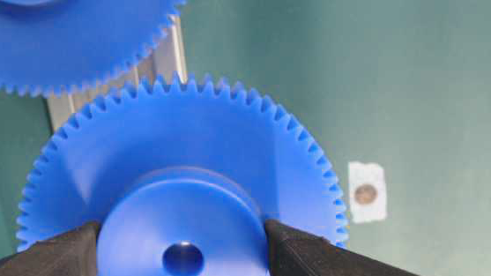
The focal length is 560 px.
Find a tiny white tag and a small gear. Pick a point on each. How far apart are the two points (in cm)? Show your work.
Tiny white tag: at (366, 176), depth ~ 28.3 cm
Small gear: at (188, 203), depth ~ 15.0 cm
Difference across the image ~ 8.9 cm
Depth difference = 28.3 - 15.0 = 13.3 cm
Total distance = sqrt(difference across the image**2 + depth difference**2) = sqrt(8.9**2 + 13.3**2) = 16.0 cm
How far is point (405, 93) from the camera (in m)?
0.268
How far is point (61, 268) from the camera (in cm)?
12.9
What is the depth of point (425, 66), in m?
0.263
